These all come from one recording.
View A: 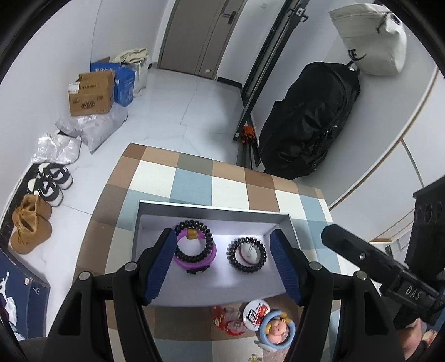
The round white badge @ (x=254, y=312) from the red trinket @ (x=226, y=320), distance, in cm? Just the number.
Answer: 3.9
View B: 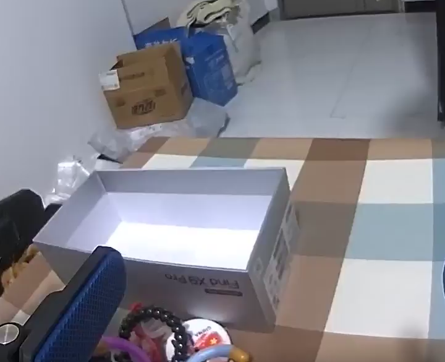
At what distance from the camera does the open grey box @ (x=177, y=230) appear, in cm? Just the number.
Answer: 33.5
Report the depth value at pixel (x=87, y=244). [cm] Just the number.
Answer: 32.5
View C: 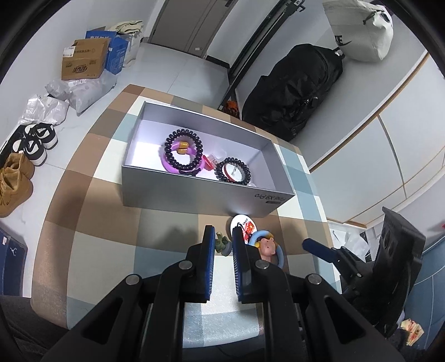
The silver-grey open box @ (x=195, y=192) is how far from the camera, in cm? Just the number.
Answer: 15.0
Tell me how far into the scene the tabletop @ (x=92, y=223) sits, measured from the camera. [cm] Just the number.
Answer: 12.5
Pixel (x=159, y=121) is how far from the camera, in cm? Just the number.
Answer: 18.2
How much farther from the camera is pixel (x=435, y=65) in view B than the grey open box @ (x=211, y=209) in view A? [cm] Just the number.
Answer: 118.8
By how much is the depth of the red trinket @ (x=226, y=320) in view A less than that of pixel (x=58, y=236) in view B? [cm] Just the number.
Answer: 14.8
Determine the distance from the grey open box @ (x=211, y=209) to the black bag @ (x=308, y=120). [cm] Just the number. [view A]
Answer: 40.1
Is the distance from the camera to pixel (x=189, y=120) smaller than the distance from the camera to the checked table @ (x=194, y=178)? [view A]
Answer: No.
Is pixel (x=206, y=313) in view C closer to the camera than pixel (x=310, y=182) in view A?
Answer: Yes.
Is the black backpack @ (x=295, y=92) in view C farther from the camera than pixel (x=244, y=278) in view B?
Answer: Yes.
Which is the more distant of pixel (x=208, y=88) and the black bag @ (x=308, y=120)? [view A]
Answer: pixel (x=208, y=88)
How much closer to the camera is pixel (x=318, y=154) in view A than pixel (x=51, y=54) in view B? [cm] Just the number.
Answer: 63.8
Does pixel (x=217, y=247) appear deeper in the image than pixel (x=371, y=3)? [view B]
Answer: No.
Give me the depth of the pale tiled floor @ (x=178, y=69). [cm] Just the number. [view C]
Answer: 130.6
